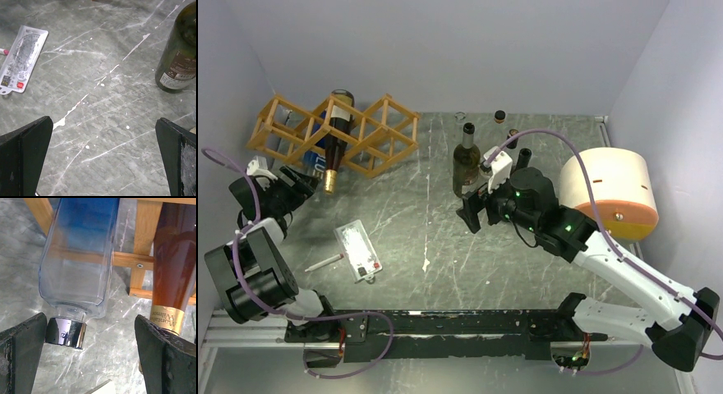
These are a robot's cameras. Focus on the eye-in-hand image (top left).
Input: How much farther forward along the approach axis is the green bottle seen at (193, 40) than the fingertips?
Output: 12.2cm
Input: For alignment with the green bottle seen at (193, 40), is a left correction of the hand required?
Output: No
